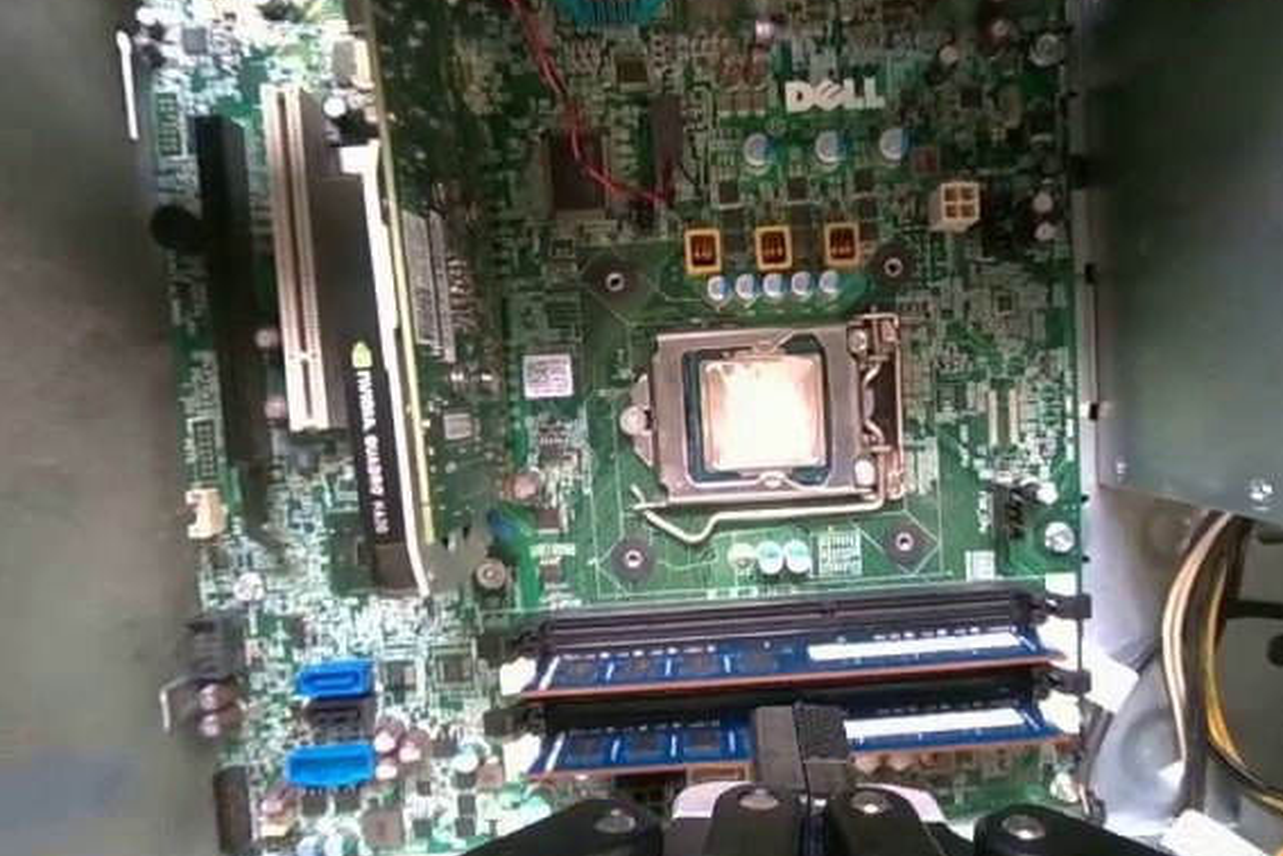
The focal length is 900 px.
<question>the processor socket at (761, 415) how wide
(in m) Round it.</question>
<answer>0.05 metres</answer>
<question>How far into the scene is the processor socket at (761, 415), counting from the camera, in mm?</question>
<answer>239 millimetres</answer>
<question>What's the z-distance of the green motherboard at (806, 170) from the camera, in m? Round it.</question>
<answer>0.24 metres</answer>
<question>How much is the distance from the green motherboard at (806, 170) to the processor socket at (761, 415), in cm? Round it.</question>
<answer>7 centimetres</answer>
